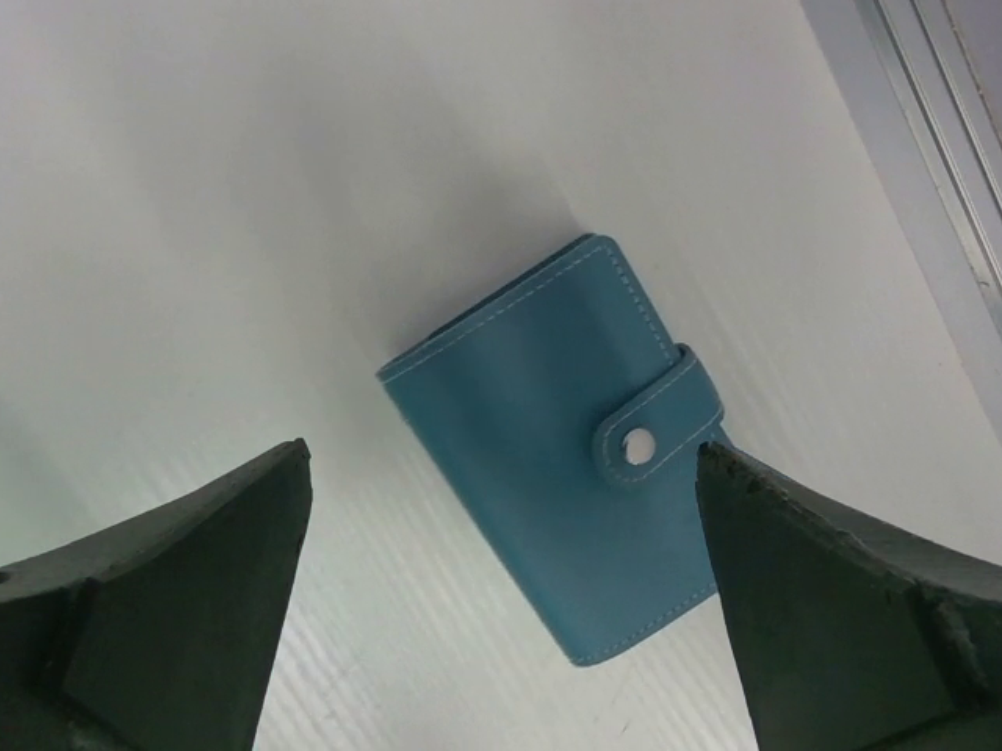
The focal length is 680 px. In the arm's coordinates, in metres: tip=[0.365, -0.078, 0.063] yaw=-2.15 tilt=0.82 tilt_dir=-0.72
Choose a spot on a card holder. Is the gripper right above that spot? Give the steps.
Card holder: pixel (559, 407)
Where the gripper would land: (485, 432)
Offset right in the picture ≈ 0.020 m
Offset up in the picture ≈ 0.006 m
Picture right, in the arm's axes = (cos(yaw), sin(yaw)) = (cos(-2.15), sin(-2.15)) = (-0.547, -0.837)
Picture up, in the arm's axes = (-sin(yaw), cos(yaw)) = (0.837, -0.547)
Move = offset right · picture right + offset up · picture up = 0.020 · (-0.547, -0.837) + 0.006 · (0.837, -0.547) = (-0.006, -0.020) m
Target = tip + move = (0.365, -0.078) + (-0.006, -0.020) = (0.359, -0.098) m
Distance to move = √((-0.006)² + (-0.020)²) = 0.021 m
Lined up (within 0.02 m)? 0.021 ≥ 0.02, so no
